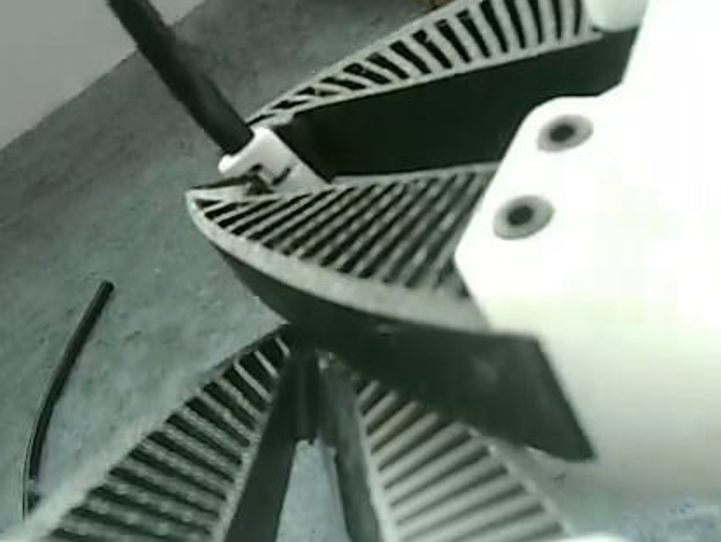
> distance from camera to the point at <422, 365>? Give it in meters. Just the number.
0.082
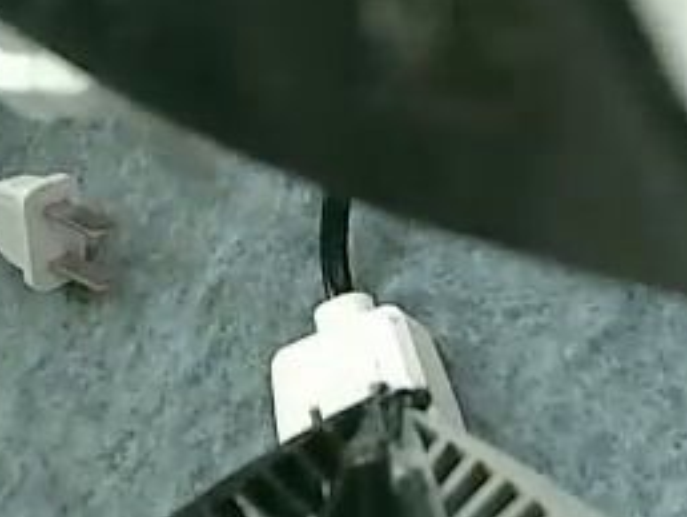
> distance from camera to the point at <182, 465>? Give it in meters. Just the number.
0.239
